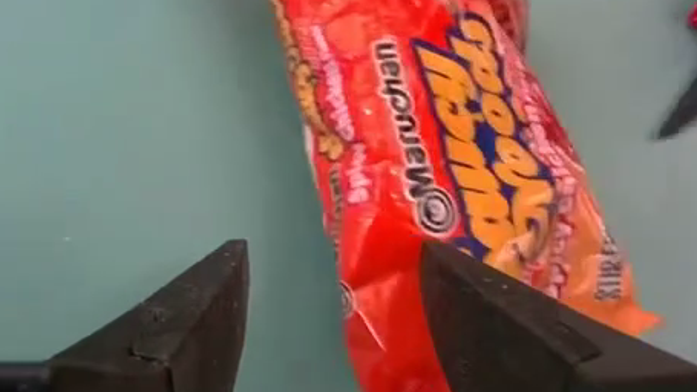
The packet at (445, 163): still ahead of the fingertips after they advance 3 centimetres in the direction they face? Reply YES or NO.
NO.
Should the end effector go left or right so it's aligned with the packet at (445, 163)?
right
